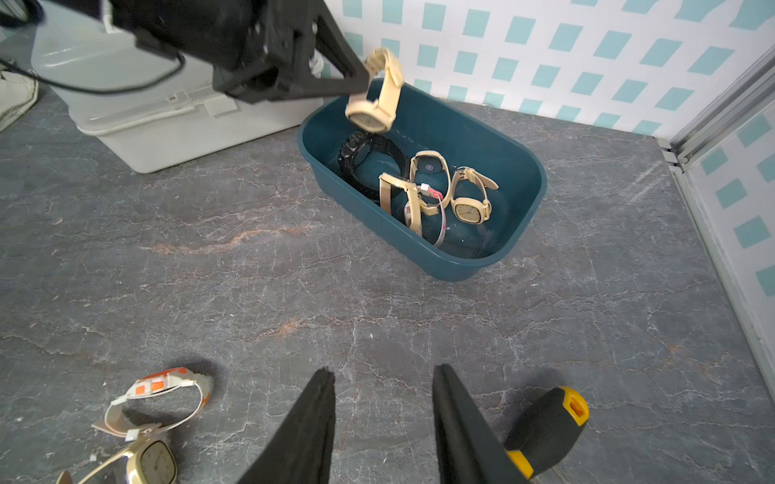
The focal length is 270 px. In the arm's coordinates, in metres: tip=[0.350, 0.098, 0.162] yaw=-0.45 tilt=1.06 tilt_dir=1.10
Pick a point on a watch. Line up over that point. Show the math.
Watch: at (372, 115)
Where the gripper would land: (376, 414)
Gap right in the picture: about -0.009 m
Gap up in the picture: about 0.183 m
Picture right, in the arm's axes = (cos(yaw), sin(yaw)) = (cos(-0.45), sin(-0.45)) = (0.900, -0.435)
Picture up, in the arm's axes = (-sin(yaw), cos(yaw)) = (0.435, 0.900)
Move = gap right * picture right + gap up * picture up = -0.009 * (0.900, -0.435) + 0.183 * (0.435, 0.900) = (0.072, 0.169) m
Target = tip + move = (0.350, 0.098) + (0.072, 0.169) = (0.422, 0.267) m
Distance to move = sqrt(0.072^2 + 0.169^2) = 0.184 m
Already lined up (within 0.02 m)? 0.184 >= 0.02, so no
